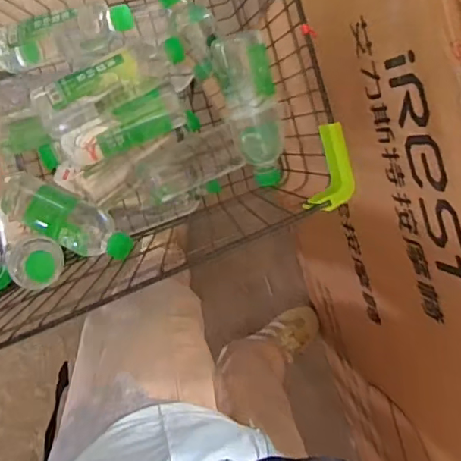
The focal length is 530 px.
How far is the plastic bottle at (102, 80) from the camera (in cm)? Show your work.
Edges: (35, 110), (187, 67)
Real span ≈ 20.6 cm
Apparent span = √((187 - 35)² + (110 - 67)²) = 158 px
Depth = focal length · real span / apparent span = 530 · 20.6 / 158 = 69.1 cm
